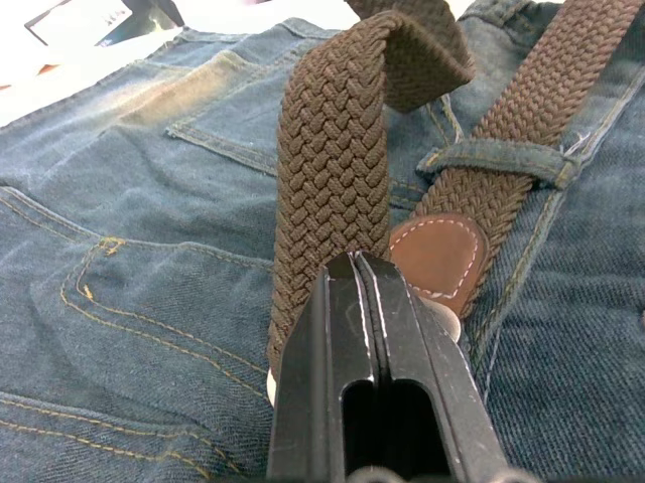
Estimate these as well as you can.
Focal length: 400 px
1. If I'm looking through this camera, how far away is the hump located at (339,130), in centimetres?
about 10.2 centimetres
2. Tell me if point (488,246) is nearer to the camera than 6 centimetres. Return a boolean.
false
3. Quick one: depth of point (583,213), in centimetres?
about 14.0 centimetres
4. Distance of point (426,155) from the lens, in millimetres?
about 172 millimetres
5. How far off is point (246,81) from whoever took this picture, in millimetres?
about 303 millimetres
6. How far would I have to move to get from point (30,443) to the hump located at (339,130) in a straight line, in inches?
about 5.7 inches
